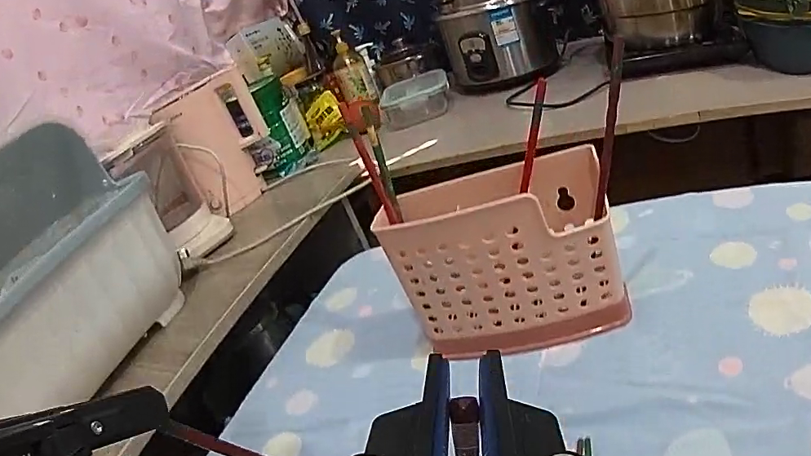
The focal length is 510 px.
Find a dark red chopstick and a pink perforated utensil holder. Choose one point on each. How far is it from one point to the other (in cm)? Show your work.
Dark red chopstick: at (537, 111), depth ≈ 40.1 cm
Pink perforated utensil holder: at (501, 269), depth ≈ 39.8 cm
Gap in the image plane ≈ 13.2 cm
Depth gap = 40.1 - 39.8 = 0.3 cm
Total distance = √(gap in the image plane² + depth gap²) = √(13.2² + 0.3²) = 13.2 cm
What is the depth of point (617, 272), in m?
0.40
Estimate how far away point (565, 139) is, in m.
0.74
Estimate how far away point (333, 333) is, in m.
0.56
